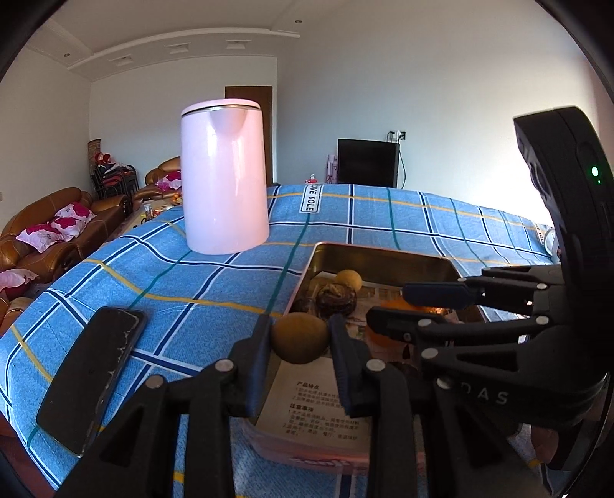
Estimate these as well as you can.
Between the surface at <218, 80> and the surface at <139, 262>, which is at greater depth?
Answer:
the surface at <218, 80>
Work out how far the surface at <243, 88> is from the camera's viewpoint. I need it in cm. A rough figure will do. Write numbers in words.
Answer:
three hundred twenty-six centimetres
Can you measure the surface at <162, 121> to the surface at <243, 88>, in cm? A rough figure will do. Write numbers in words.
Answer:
one hundred fifty-three centimetres
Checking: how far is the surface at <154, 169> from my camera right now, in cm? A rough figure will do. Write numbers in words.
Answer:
two hundred ninety-six centimetres
